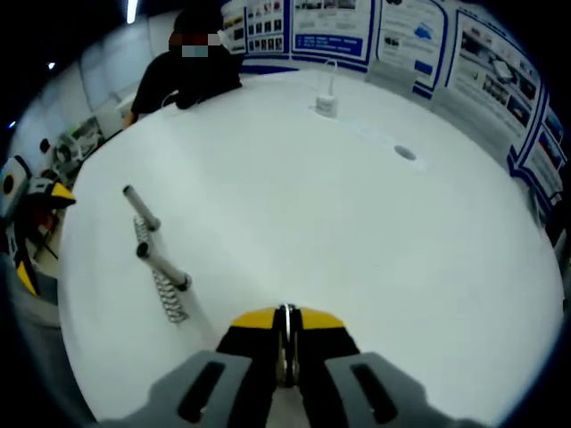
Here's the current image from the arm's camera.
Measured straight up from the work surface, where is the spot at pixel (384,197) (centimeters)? 0.0 centimeters.
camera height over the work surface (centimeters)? 13.8 centimeters.
